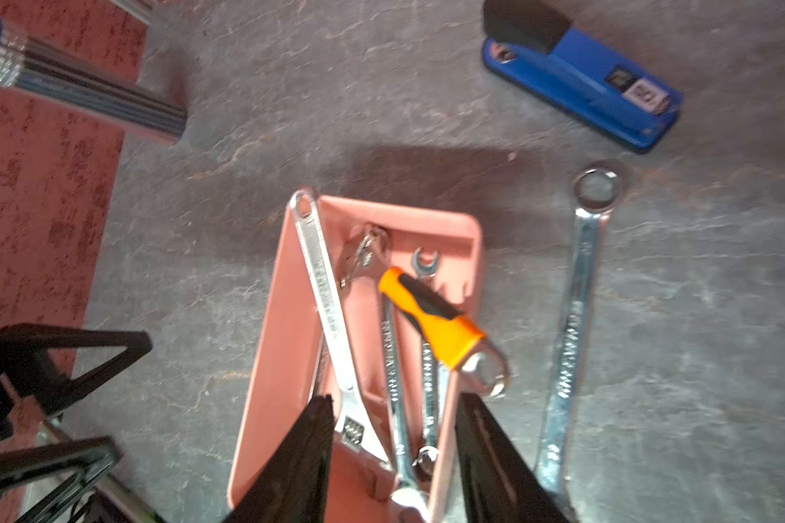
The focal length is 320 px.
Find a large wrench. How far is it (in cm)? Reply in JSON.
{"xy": [355, 432], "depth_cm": 26.9}
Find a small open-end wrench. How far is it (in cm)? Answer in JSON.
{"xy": [431, 412], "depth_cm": 26.3}
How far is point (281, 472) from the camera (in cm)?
6.6
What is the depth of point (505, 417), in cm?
24.7
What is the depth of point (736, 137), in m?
0.21
